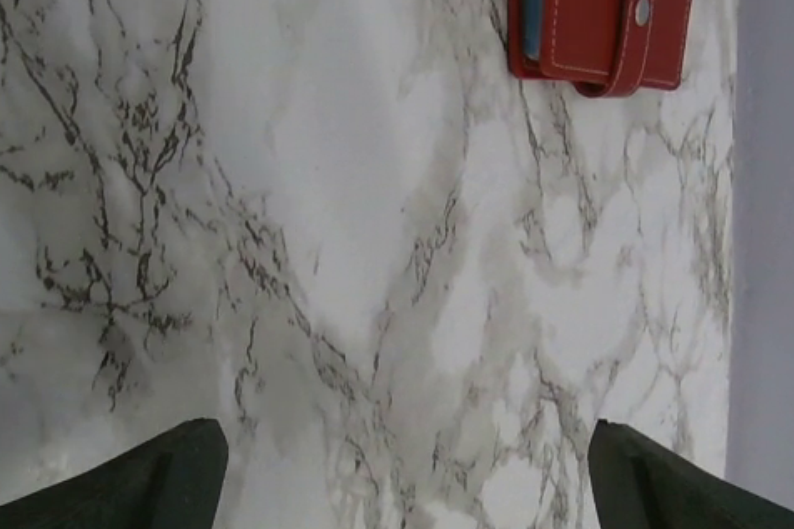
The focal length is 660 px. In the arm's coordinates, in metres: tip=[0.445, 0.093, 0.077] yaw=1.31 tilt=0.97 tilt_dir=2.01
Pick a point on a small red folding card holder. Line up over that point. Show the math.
Small red folding card holder: pixel (616, 0)
Where the gripper would land: (256, 378)
Error right in the picture ~ 0.145 m
Error up in the picture ~ 0.114 m
Picture right, in the arm's axes = (cos(yaw), sin(yaw)) = (cos(1.31), sin(1.31)) = (0.258, 0.966)
Picture up, in the arm's axes = (-sin(yaw), cos(yaw)) = (-0.966, 0.258)
Move = error right * picture right + error up * picture up = 0.145 * (0.258, 0.966) + 0.114 * (-0.966, 0.258) = (-0.073, 0.169) m
Target = tip + move = (0.445, 0.093) + (-0.073, 0.169) = (0.372, 0.262) m
Length of the move = sqrt((-0.073)**2 + 0.169**2) = 0.184 m
Lined up before the move (within 0.02 m)? 0.184 >= 0.02, so no
